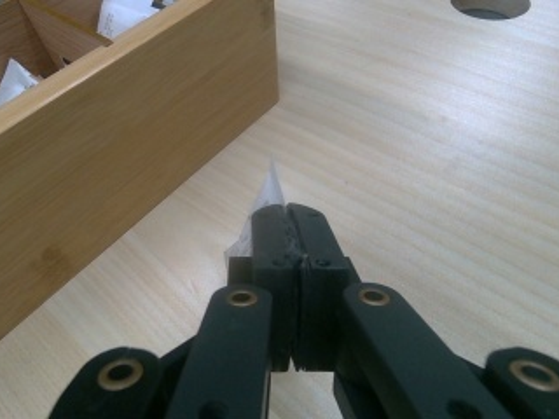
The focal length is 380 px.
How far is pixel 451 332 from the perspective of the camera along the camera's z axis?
145 millimetres

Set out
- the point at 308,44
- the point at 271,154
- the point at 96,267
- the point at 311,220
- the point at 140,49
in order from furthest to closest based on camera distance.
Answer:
the point at 308,44 → the point at 271,154 → the point at 96,267 → the point at 140,49 → the point at 311,220

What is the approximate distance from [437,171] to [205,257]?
4.62 inches

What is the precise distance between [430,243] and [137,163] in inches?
5.09

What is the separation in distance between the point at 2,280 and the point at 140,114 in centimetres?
8.1

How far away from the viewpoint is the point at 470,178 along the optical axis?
18.6 centimetres

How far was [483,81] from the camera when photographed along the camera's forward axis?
0.740ft

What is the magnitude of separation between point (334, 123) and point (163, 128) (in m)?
0.095

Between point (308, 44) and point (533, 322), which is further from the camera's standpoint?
point (308, 44)

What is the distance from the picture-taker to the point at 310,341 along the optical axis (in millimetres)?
80

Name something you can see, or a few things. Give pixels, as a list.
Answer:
- white sachet (269, 198)

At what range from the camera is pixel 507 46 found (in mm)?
244

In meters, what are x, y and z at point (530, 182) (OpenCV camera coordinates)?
(0.115, -0.012, 0.183)

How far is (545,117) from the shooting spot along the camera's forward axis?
206mm

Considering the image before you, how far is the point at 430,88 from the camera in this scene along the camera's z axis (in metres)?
0.224

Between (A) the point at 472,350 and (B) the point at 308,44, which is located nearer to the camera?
(A) the point at 472,350

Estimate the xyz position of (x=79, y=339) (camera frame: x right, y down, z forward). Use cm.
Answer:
(-8.0, 5.2, 14.5)

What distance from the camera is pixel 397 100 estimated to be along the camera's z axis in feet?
0.718
